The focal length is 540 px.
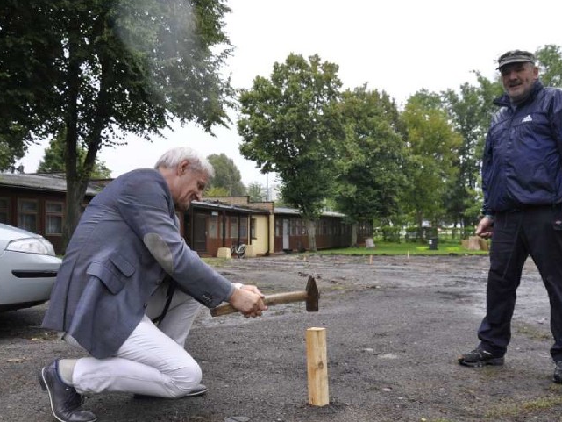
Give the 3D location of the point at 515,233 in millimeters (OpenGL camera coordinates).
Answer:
(1755, -170, -3925)

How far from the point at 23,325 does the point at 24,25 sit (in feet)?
48.4

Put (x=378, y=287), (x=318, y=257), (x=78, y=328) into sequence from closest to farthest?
(x=78, y=328), (x=378, y=287), (x=318, y=257)

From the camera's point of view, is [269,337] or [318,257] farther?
[318,257]

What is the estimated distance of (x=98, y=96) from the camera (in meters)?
21.0

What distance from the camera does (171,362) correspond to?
2.89m

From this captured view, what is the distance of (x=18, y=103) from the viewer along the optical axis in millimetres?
17416

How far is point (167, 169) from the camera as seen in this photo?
3.19 metres

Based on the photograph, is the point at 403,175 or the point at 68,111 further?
the point at 403,175

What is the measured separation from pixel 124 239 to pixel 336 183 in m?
40.8

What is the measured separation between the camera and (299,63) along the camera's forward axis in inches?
1661

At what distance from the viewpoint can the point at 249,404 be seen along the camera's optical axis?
3.19 m

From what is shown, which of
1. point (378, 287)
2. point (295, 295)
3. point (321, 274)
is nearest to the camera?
point (295, 295)

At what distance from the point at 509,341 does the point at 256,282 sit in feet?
25.7

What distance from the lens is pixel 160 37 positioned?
21.0 meters

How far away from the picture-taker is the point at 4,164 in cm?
5338

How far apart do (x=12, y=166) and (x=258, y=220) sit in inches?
1403

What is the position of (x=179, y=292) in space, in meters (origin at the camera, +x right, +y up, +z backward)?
(-0.63, -0.51, -3.40)

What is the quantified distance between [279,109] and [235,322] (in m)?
35.7

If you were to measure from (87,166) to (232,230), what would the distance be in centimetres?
1671

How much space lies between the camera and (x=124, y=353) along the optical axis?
2831 mm

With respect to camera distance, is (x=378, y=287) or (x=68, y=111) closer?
(x=378, y=287)

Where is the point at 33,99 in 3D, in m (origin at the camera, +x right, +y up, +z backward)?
(-7.92, 3.57, -17.86)
